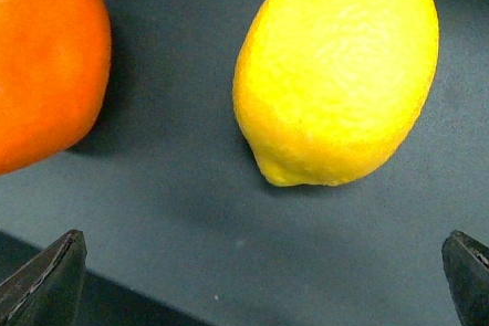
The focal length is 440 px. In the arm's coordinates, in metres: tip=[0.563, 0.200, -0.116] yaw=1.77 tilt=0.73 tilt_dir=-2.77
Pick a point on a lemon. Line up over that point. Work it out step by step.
Lemon: pixel (336, 69)
Spot straight below the gripper: (274, 241)
Gap right in the image ≈ 0.021 m
Gap up in the image ≈ 0.050 m
Image right, in the arm's axes = (cos(yaw), sin(yaw)) = (cos(1.77), sin(1.77)) = (-0.198, 0.980)
Image up, in the arm's axes = (-sin(yaw), cos(yaw)) = (-0.980, -0.198)
Move = gap right × image right + gap up × image up = 0.021 × (-0.198, 0.980) + 0.050 × (-0.980, -0.198) = (-0.053, 0.011) m
New position = tip + move = (0.563, 0.200) + (-0.053, 0.011) = (0.510, 0.211) m
Distance to move = √((-0.053)² + 0.011²) = 0.054 m
Already lined up (within 0.02 m)? 0.054 ≥ 0.02, so no
